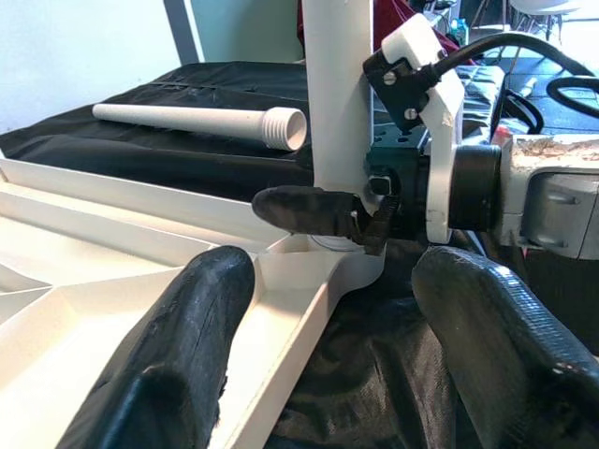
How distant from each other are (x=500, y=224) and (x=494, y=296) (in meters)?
0.136

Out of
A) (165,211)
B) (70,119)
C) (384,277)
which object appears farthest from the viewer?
(70,119)

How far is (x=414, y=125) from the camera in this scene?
0.199 meters

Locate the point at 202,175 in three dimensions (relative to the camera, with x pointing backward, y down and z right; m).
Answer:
(-0.371, -0.049, -0.099)

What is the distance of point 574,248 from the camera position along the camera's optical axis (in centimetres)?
17.2

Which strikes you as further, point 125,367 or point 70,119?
point 70,119

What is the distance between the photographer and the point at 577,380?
0.055 meters

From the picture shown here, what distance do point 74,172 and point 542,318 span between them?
0.406 m

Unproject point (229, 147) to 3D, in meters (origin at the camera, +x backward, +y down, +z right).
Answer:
(-0.439, -0.090, -0.086)

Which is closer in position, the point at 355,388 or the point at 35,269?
the point at 355,388

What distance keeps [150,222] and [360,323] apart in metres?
0.215

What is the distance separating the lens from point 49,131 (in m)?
0.569

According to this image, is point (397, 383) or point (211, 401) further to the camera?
point (397, 383)

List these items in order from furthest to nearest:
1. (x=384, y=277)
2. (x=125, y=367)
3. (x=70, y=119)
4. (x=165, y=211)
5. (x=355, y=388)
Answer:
(x=70, y=119) > (x=165, y=211) > (x=384, y=277) > (x=355, y=388) > (x=125, y=367)

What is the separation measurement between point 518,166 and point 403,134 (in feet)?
0.199

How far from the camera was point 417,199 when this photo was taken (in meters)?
0.203

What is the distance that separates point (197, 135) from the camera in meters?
0.490

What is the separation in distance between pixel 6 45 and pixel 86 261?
1.757ft

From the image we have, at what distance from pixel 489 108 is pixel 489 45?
29.4cm

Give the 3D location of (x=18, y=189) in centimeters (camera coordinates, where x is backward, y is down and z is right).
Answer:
(-39.8, -3.8, -30.3)

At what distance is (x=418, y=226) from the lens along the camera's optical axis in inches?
8.31

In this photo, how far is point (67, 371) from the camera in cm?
21.8

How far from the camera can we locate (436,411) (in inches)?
7.34
